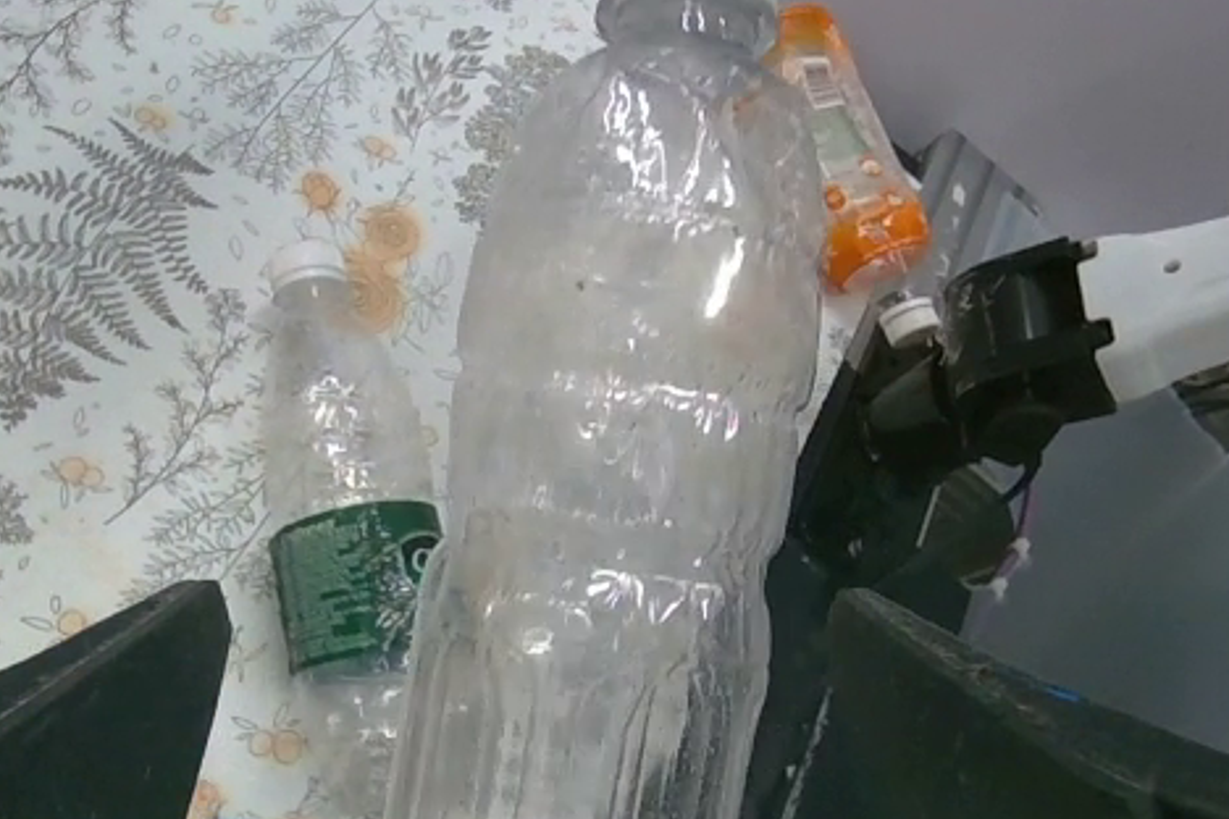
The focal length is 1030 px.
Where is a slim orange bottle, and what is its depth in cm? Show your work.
Pixel: (878, 224)
Edge pixels: (814, 5), (884, 282)
Size in the image = √((884 − 814)² + (282 − 5)²) = 286 px
Actual size ≈ 17.8 cm
Distance = focal length × actual size / size in the image = 1030 × 17.8 / 286 = 64.1 cm
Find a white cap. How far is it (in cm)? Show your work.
Pixel: (311, 258)
Edge pixels: (269, 267), (339, 256)
Size in the image = √((339 − 269)² + (267 − 256)²) = 71 px
Actual size ≈ 2.9 cm
Distance = focal length × actual size / size in the image = 1030 × 2.9 / 71 = 42.1 cm
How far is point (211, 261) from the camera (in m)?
0.46
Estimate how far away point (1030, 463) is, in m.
0.52
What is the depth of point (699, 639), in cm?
15.5
